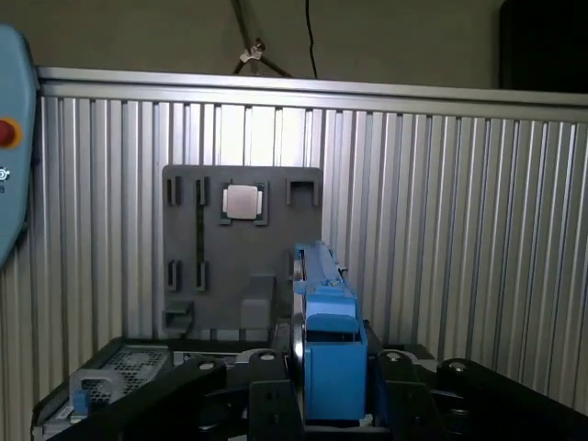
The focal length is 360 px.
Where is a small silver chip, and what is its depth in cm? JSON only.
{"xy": [243, 203], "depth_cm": 45.8}
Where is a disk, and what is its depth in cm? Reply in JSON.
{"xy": [326, 322], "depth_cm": 12.8}
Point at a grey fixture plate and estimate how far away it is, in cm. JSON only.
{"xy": [240, 277], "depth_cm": 48.2}
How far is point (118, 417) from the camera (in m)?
0.083
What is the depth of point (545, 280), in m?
0.507
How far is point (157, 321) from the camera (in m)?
0.490
